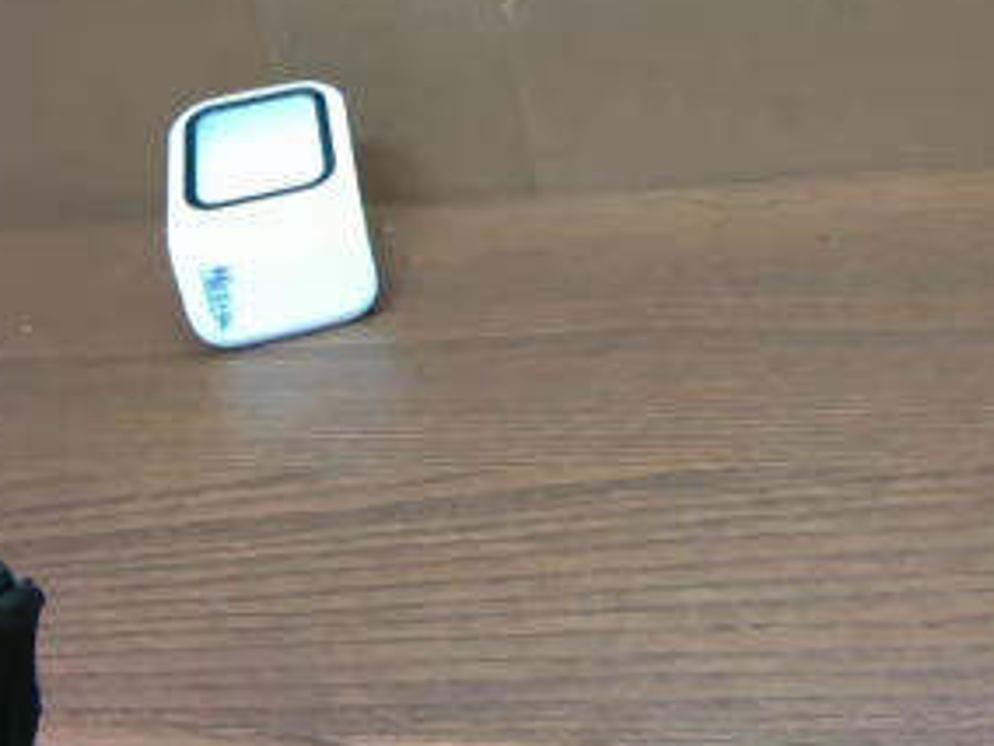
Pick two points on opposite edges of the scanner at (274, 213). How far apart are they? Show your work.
True span ≈ 9.0 cm
Endpoints: (165, 236), (360, 195)
Apparent span = √((360 − 165)² + (236 − 195)²) = 199 px
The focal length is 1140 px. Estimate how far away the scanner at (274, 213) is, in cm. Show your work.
Depth = focal length × true span ÷ apparent span = 1140 × 9.0 ÷ 199 = 51.6 cm
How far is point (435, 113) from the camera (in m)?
0.655
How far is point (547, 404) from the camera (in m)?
0.462
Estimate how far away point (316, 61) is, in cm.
65.3
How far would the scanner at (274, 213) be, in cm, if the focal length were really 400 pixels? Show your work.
Depth = focal length × true span ÷ apparent span = 400 × 9.0 ÷ 199 = 18.1 cm
